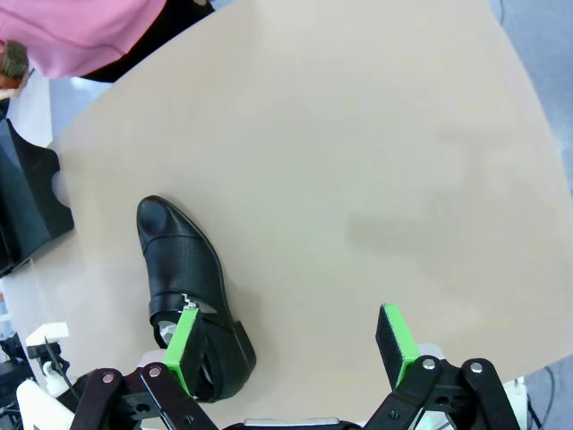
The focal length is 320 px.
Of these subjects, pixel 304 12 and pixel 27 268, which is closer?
pixel 304 12

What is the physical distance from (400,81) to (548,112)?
1.093m

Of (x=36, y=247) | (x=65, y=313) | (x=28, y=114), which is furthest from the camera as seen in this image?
(x=28, y=114)

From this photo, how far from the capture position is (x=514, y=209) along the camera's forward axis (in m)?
0.297

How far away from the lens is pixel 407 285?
0.342m

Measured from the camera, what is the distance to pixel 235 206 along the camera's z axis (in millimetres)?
399

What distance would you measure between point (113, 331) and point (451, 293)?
53.1 centimetres

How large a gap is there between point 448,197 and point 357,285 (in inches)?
5.56

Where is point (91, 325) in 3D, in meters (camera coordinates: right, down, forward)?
(-0.367, 0.196, 0.514)

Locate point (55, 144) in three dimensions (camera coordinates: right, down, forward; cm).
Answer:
(-45.3, -15.1, 51.3)

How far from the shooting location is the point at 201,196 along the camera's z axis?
41.2 cm

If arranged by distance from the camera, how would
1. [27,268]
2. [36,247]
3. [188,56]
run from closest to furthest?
[188,56] < [36,247] < [27,268]

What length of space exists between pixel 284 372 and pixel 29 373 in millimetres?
2773

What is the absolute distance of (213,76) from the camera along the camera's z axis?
1.292 feet

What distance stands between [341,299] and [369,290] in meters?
0.034

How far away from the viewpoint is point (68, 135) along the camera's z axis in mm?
497

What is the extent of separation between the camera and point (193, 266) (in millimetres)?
373

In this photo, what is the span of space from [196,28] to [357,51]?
0.767 feet

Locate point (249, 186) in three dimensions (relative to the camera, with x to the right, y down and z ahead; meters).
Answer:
(-0.045, -0.042, 0.391)

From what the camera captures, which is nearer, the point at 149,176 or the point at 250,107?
the point at 250,107

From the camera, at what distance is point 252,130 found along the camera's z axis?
0.383 meters

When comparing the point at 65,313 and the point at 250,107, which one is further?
the point at 65,313

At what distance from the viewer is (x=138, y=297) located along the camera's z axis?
46.5cm
